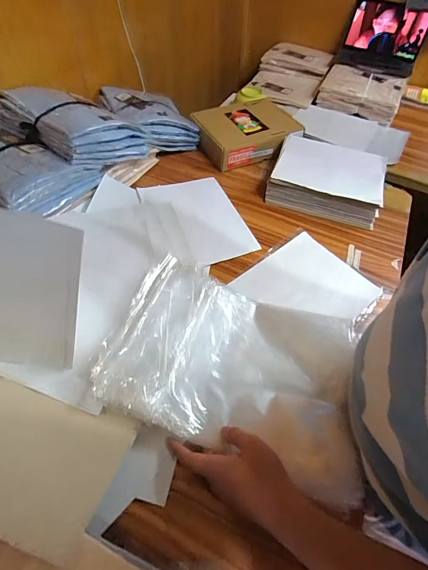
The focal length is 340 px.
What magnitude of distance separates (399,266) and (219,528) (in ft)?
1.853

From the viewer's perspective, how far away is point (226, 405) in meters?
0.518

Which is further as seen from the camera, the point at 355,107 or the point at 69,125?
the point at 355,107

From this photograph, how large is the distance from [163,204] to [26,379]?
42.3cm

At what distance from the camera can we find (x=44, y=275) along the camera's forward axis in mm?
430

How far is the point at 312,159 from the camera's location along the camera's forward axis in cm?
80.2

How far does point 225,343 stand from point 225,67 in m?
1.502

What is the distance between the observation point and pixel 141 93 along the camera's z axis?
0.894 metres

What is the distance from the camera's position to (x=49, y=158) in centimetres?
62.2

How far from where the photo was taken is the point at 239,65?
1547mm

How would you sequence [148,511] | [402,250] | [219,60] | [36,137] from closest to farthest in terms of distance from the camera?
[148,511] < [36,137] < [402,250] < [219,60]

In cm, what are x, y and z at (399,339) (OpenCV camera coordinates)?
(18.8, 5.1, 34.9)

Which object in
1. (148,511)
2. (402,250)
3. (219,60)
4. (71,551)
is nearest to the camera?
(71,551)

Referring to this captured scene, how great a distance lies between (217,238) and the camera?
71.9cm

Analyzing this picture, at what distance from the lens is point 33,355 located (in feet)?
1.588

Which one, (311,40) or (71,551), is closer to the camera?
(71,551)

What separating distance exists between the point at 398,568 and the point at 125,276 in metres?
0.517

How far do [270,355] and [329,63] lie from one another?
1177mm

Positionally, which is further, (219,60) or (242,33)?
(219,60)

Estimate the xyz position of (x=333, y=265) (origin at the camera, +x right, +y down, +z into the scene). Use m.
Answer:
(0.251, -0.049, 0.700)

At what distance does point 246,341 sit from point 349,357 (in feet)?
0.543

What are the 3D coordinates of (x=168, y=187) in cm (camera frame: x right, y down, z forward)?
(-10.9, -24.0, 78.0)

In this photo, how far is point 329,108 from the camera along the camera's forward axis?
1.068 metres
